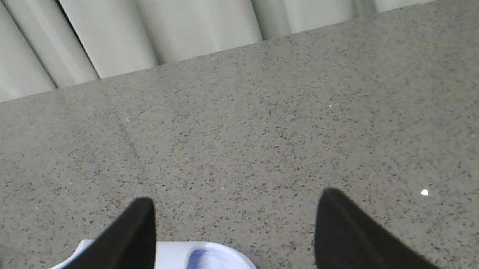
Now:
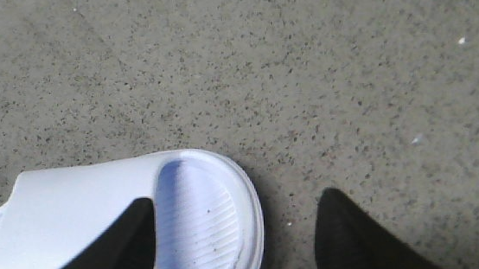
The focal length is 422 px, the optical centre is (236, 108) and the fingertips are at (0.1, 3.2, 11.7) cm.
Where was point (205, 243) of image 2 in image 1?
out of view
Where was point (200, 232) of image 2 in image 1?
out of view
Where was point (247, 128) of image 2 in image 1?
[258, 234]
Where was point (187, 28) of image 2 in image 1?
[218, 149]
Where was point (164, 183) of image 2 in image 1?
[190, 267]
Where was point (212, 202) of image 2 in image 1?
out of view
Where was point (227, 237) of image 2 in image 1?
out of view
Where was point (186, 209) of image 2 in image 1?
out of view
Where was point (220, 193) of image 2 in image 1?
out of view
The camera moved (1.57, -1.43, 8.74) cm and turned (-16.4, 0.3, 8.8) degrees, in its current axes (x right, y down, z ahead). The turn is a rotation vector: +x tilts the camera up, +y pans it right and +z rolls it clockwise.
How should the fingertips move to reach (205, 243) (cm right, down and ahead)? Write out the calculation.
In image 1: out of view, so can't triangulate
Depth ≈ 21.1 cm
Right of the camera = (x - centre x) × depth / focal length = (205 - 236) × 21.1 / 422 = -1.6 cm
Down from the camera = (y - centre y) × depth / focal length = (243 - 108) × 21.1 / 422 = 6.8 cm
Offset = (right, down, depth) - fingertips = (-1.6, 6.8, 21.1) - (0.1, 3.2, 11.7) = (-1.7, 3.6, 9.4) cm
Between the fingers? no
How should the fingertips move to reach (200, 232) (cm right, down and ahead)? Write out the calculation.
In image 1: out of view, so can't triangulate
Depth ≈ 21.6 cm
Right of the camera = (x - centre x) × depth / focal length = (200 - 236) × 21.6 / 422 = -1.8 cm
Down from the camera = (y - centre y) × depth / focal length = (232 - 108) × 21.6 / 422 = 6.3 cm
Offset = (right, down, depth) - fingertips = (-1.8, 6.3, 21.6) - (0.1, 3.2, 11.7) = (-1.9, 3.1, 9.9) cm
Between the fingers? no
